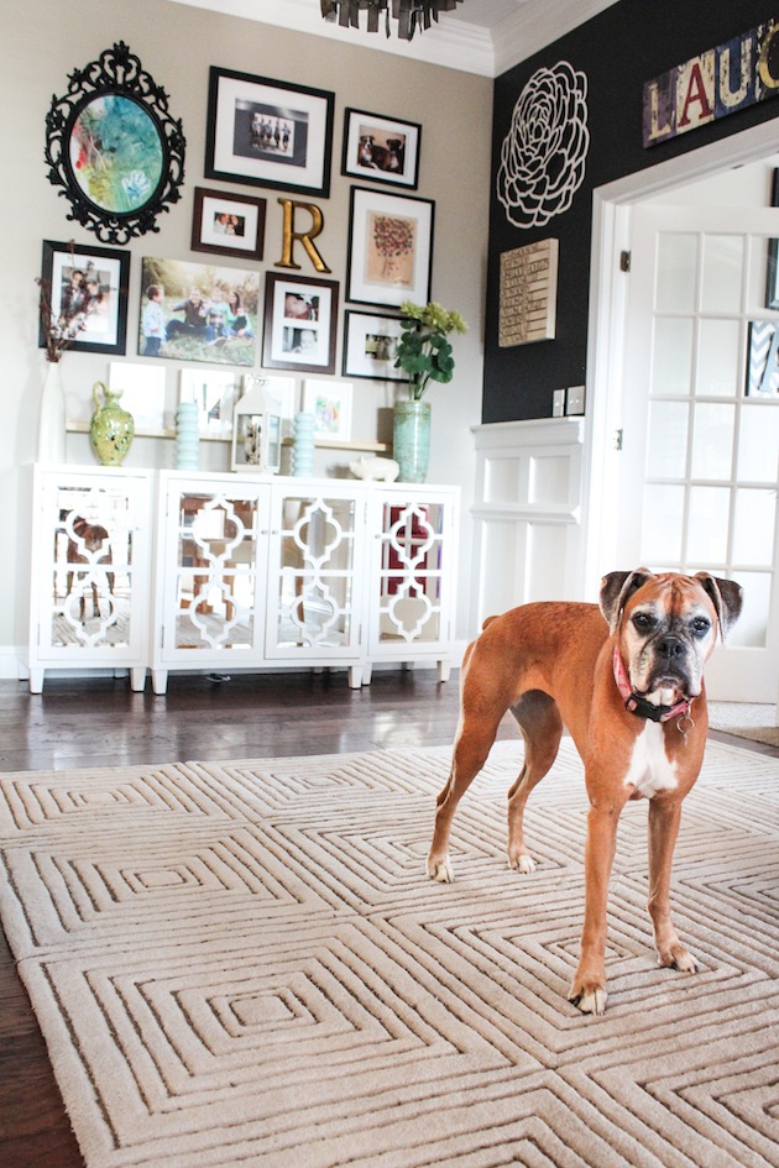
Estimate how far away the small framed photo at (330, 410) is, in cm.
462.1
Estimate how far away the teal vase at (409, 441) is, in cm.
457.4
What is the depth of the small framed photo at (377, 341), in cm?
471.1
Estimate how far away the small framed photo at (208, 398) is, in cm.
435.5
